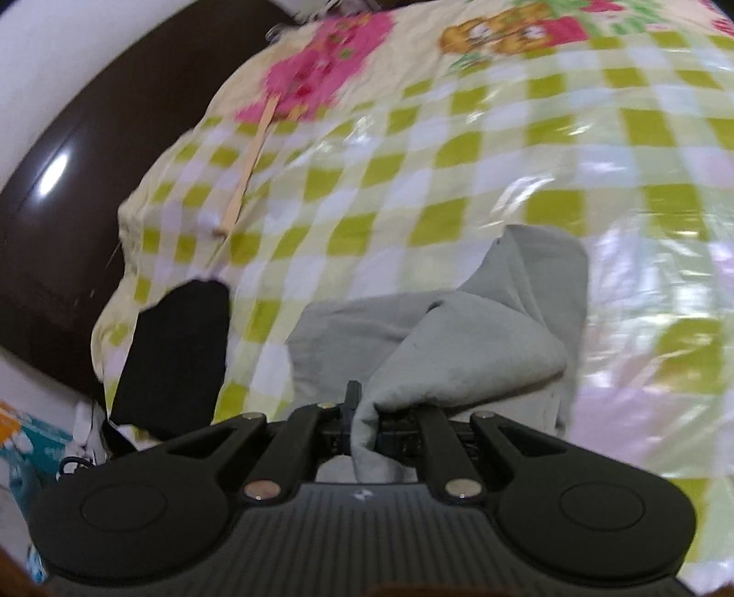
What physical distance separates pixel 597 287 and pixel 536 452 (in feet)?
0.605

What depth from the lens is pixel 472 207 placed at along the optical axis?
297 millimetres

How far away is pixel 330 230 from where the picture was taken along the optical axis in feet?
1.355

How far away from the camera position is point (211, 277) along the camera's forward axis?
0.539 m

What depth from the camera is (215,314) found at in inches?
18.18

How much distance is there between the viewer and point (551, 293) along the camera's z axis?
188 millimetres

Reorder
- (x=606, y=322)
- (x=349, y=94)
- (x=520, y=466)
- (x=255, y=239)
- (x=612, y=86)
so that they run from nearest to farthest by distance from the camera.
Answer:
(x=520, y=466) < (x=606, y=322) < (x=612, y=86) < (x=255, y=239) < (x=349, y=94)

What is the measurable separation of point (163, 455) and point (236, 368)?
1.247ft

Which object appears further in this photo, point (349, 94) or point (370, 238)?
point (349, 94)

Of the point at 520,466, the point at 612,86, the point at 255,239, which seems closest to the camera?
the point at 520,466

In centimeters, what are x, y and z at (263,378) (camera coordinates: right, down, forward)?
(-11.3, 7.8, 37.8)

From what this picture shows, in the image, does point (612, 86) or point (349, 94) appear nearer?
point (612, 86)

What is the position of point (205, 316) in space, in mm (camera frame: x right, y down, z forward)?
(-223, 9, 455)

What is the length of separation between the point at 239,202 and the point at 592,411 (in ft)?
2.064

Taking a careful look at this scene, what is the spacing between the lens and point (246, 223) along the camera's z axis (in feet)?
1.688

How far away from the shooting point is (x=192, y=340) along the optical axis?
440 mm

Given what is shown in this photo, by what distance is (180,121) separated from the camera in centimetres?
79.9

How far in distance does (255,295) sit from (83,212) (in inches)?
25.58

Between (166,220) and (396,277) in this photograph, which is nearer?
(396,277)

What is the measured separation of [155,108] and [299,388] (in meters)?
0.978

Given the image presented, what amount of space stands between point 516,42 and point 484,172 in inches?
14.52

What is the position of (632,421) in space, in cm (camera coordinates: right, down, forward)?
(16.6, 6.8, 15.3)

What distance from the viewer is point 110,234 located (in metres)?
0.697
